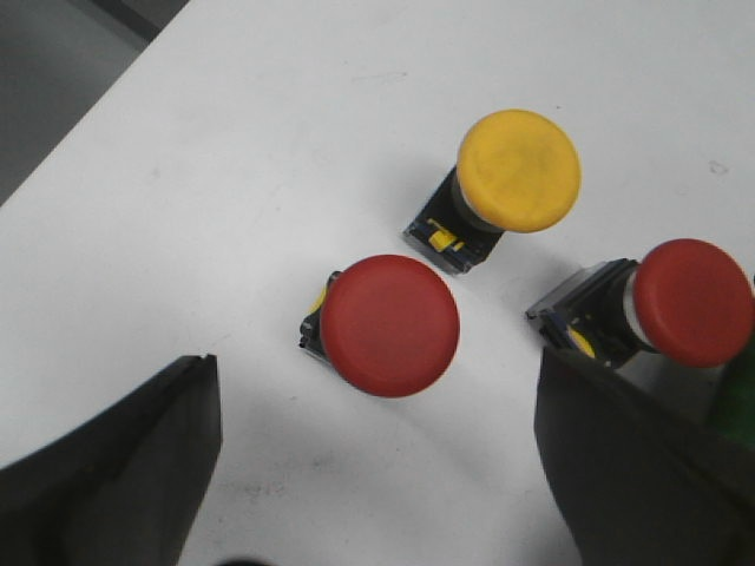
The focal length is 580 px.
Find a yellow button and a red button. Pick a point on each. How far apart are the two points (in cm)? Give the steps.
Yellow button: at (517, 165), depth: about 17.3 cm
Red button: at (389, 318), depth: about 15.6 cm
Offset across the image: about 5.8 cm
Depth offset = 17.3 - 15.6 = 1.7 cm
Straight-line distance = sqrt(offset across the image^2 + depth offset^2) = sqrt(5.8^2 + 1.7^2) = 6.0 cm
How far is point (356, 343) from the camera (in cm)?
15.3
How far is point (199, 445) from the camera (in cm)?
10.5
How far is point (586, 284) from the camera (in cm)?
21.7
